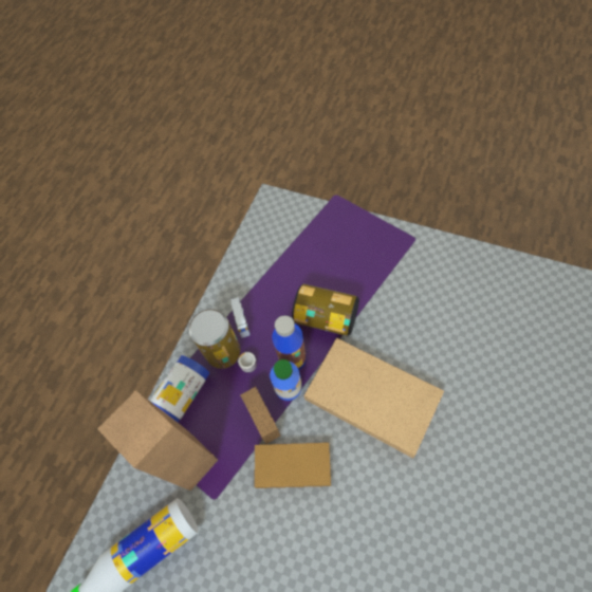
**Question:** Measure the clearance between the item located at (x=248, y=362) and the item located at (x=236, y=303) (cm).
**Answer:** 4.1

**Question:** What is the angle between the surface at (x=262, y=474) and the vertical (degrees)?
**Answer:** 90

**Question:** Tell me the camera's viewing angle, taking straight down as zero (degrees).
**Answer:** 28

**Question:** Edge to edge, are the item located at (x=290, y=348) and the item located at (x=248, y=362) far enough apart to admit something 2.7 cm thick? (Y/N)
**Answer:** Y

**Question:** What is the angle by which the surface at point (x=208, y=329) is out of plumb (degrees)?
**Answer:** 90

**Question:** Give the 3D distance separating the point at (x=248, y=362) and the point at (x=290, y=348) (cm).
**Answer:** 13.7

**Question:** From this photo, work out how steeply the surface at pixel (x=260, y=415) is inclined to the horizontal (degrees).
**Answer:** 0

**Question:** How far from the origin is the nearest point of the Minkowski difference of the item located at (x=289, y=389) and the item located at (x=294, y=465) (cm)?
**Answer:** 7.8

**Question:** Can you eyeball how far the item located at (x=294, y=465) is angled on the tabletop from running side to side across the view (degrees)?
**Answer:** 1

